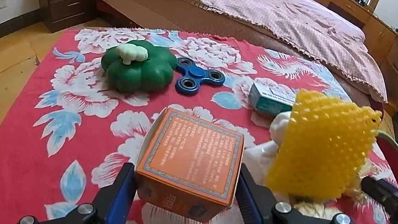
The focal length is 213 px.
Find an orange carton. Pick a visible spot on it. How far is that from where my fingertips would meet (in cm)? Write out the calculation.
Where the fingertips would meet: pixel (186, 168), depth: about 13.1 cm
Orange carton: pixel (189, 161), depth: about 9.8 cm
Forward = object depth - fingertip depth = 9.8 - 13.1 = -3.3 cm
Right of the fingertips: about 0.2 cm
Down from the fingertips: about -1.2 cm
Distance = sqrt(forward^2 + right^2 + down^2) = sqrt((-3.3)^2 + 0.2^2 + (-1.2)^2) = 3.5 cm
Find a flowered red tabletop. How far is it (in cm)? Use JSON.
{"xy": [26, 126], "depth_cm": 17.7}
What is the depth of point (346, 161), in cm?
12.0
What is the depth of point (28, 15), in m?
1.282
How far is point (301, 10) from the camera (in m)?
1.107
